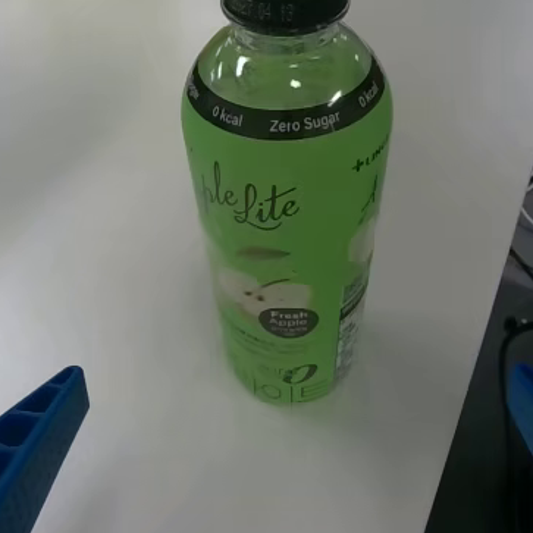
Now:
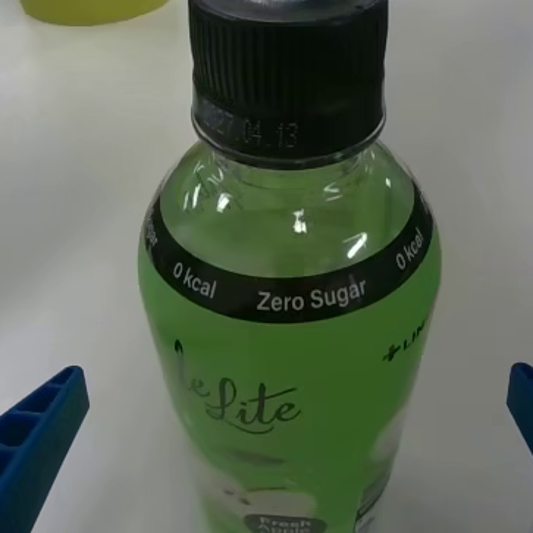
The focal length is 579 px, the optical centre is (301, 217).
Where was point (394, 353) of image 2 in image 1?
[360, 166]
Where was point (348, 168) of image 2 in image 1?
[326, 37]
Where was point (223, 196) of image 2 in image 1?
[243, 60]
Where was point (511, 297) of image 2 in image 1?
[468, 182]
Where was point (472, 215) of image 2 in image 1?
[437, 117]
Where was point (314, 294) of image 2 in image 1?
[306, 120]
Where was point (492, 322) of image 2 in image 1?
[452, 202]
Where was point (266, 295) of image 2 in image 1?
[275, 122]
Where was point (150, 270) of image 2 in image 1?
[194, 116]
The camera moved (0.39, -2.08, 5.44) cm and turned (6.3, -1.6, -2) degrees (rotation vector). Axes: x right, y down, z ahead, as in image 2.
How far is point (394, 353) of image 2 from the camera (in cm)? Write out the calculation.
Same point in image 1: (360, 166)
Lens distortion: small
With the camera's turn undone = (360, 166) rotated by (-6.3, 1.6, 2) degrees = (377, 232)
Shift in y = 232 − 353 = -121 px
Pixels from centre = 232 − 217 = 15 px
Depth = (focal length × move down − pixels from centre × move ahead) / shift = (579 × (-2.08) − 15 × 5.44) / (-121) = (-1204.32 − 81.6) / (-121) = -1285.92 / (-121) = 10.6 cm
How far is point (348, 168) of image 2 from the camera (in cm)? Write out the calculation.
Same point in image 1: (326, 37)
Lens distortion: small
With the camera's turn undone = (326, 37) rotated by (-6.3, 1.6, 2) degrees = (346, 106)
Shift in y = 106 − 168 = -62 px
Pixels from centre = 106 − 217 = -111 px
Depth = (focal length × move down − pixels from centre × move ahead) / shift = (579 × (-2.08) − (-111) × 5.44) / (-62) = (-1204.32 − (-603.84)) / (-62) = -600.48 / (-62) = 9.7 cm
